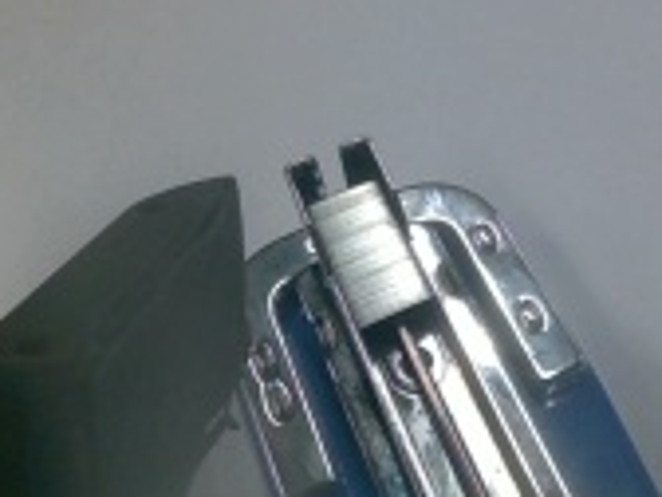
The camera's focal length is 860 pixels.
farther item, point <329, 278> vs point <604, 88> = point <604, 88>
point <37, 147> depth (from camera) (cm) = 20.7
the stapler @ <455, 424> distance from viewpoint (cm) = 12.4
